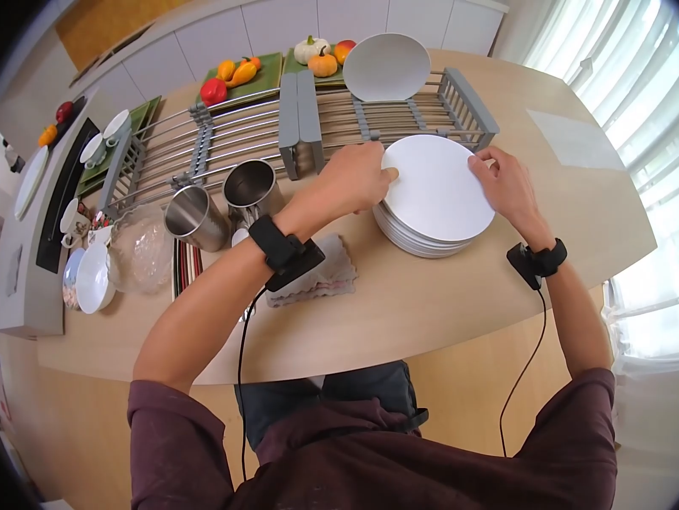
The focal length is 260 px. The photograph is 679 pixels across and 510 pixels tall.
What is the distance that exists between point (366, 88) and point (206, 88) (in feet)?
1.225

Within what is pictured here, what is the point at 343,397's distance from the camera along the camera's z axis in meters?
0.486

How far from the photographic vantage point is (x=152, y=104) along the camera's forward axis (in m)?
0.517

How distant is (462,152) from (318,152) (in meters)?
0.217

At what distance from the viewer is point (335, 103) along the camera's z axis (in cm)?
48.3

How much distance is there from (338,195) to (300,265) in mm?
84

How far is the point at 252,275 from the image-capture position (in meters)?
0.215

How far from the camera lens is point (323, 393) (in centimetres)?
51.1

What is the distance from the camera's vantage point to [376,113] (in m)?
0.471

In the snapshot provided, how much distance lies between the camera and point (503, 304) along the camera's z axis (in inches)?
13.97

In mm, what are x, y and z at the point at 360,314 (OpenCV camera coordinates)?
(28, 83, 356)

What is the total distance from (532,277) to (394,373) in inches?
14.22

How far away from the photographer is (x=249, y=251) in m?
0.214

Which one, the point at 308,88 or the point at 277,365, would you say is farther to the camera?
the point at 308,88

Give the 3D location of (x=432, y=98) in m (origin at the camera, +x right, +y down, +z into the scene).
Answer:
(0.205, -0.358, 0.490)

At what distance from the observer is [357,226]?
0.394 meters

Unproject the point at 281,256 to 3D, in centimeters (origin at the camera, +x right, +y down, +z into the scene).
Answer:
(-4.8, 0.1, 21.1)

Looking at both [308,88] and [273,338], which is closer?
[273,338]

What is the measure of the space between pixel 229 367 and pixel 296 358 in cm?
12.1

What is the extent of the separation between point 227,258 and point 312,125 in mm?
257
